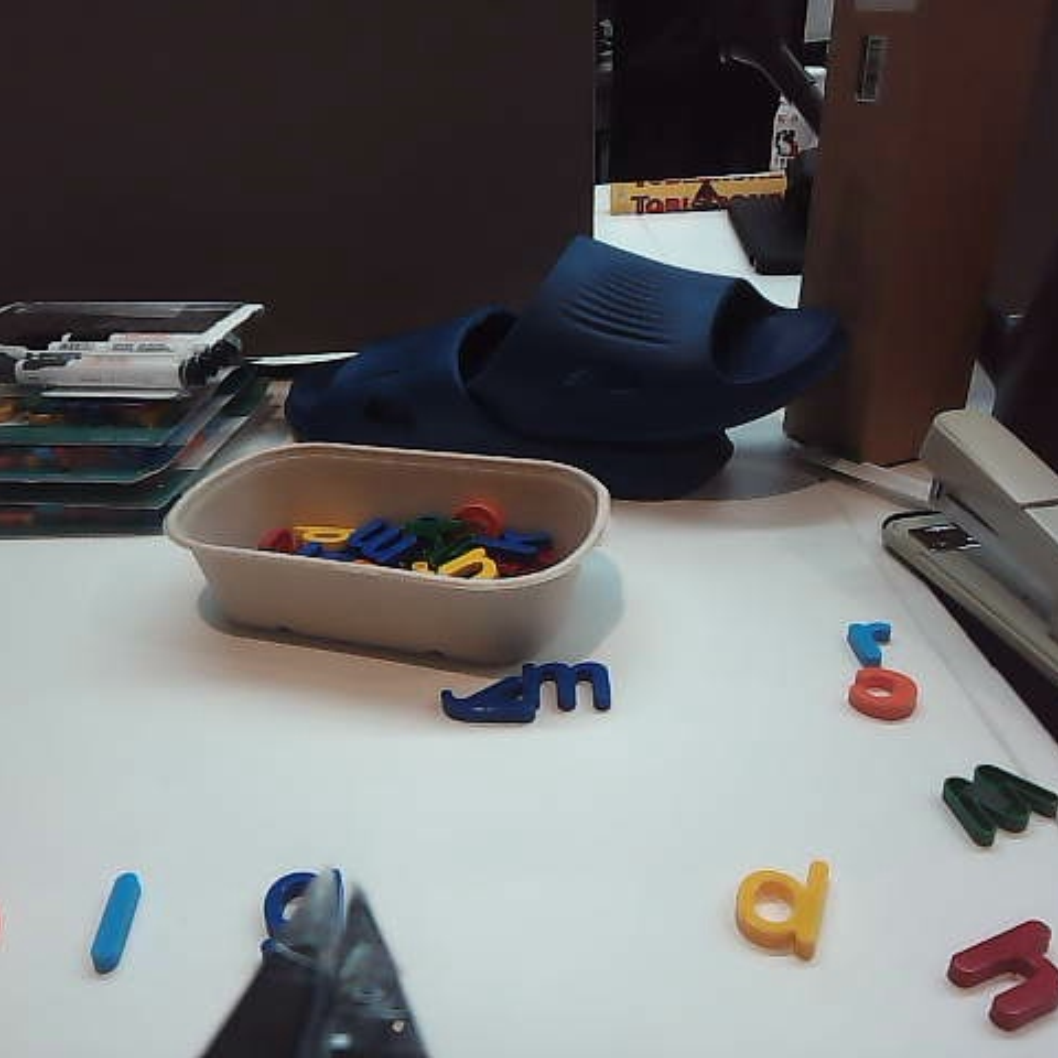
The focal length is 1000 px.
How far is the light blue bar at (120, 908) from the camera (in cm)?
30.5
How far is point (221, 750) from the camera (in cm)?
37.1
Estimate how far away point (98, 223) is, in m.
0.68
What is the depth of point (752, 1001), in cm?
26.4
